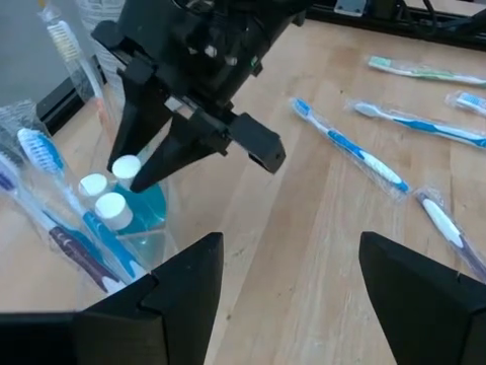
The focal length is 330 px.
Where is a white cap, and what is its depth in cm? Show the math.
Location: (113, 212)
Opposite edges: (101, 195), (127, 225)
Size in the image = √((127 - 101)² + (225 - 195)²) = 40 px
True size ≈ 2.9 cm
Depth = focal length · true size / size in the image = 330 · 2.9 / 40 = 23.9 cm
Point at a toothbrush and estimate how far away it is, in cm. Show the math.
Location: (303, 110)
Opposite edges: (292, 101), (408, 191)
Size in the image = √((408 - 292)² + (191 - 101)²) = 147 px
True size ≈ 19.2 cm
Depth = focal length · true size / size in the image = 330 · 19.2 / 147 = 43.1 cm
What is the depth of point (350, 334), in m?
0.282
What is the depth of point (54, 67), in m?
1.966
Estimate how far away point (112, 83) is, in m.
0.400
